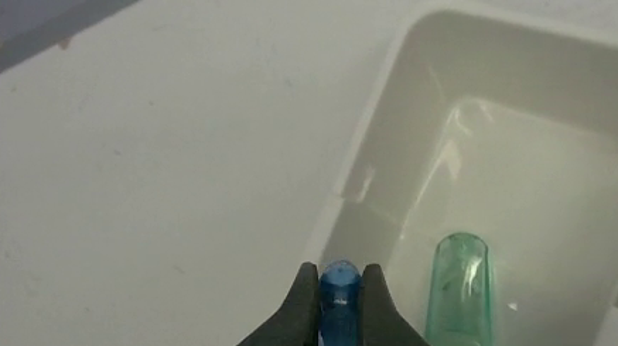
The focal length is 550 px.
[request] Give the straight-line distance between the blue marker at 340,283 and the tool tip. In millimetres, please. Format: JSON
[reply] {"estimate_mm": 18}
